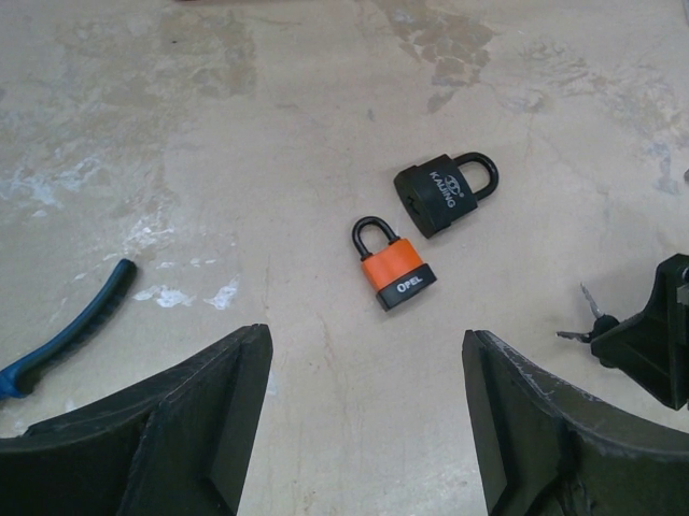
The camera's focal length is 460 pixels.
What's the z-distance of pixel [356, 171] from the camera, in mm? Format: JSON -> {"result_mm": 382}
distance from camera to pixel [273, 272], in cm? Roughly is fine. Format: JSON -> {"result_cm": 35}
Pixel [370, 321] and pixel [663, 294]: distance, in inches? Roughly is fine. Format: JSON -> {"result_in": 8}
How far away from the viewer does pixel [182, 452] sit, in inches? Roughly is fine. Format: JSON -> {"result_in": 3}
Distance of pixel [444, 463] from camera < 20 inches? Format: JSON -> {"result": true}
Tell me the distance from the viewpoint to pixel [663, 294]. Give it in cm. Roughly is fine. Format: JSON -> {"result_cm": 25}
